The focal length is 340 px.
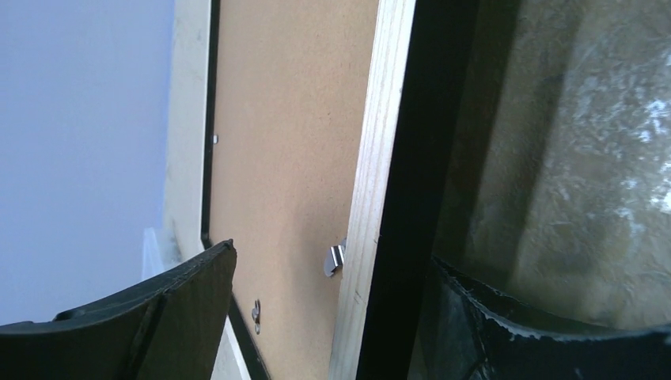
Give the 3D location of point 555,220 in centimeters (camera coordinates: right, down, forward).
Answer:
(7.2, 0.9, 11.2)

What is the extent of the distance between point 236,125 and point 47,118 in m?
0.452

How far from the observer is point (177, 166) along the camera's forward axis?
1.895 ft

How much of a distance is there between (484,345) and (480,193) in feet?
0.243

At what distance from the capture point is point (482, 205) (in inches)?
5.26

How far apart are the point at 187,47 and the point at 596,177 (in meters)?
0.550

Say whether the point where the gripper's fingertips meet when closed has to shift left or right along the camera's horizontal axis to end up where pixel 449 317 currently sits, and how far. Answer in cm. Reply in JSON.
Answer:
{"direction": "right", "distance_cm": 3.8}

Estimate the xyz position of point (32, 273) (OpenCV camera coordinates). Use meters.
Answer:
(-0.574, 0.150, 0.627)

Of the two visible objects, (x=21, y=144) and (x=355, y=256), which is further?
(x=21, y=144)

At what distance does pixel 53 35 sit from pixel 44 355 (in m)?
0.652

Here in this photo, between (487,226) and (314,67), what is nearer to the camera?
(487,226)

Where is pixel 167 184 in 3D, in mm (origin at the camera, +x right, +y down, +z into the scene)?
(-335, -16, 652)

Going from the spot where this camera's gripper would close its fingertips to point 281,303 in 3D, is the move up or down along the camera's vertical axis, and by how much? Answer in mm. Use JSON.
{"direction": "down", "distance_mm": 52}

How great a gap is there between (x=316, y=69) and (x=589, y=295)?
0.168 meters

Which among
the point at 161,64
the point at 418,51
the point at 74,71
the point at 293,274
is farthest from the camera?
the point at 161,64

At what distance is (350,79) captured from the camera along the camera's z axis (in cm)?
17.5

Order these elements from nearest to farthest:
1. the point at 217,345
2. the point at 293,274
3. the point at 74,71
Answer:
the point at 217,345, the point at 293,274, the point at 74,71

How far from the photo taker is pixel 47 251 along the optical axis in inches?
24.55

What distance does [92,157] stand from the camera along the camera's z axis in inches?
23.59

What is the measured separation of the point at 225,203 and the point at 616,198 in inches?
12.01

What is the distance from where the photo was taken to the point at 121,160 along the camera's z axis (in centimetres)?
62.7

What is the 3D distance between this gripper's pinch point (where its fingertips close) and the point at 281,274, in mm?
99

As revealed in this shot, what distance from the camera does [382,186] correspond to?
0.325ft

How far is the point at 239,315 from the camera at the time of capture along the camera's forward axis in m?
0.297

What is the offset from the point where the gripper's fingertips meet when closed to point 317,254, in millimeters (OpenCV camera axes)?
(-6, 11, 50)

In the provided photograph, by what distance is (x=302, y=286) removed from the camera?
0.700 feet

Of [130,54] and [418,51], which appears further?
[130,54]
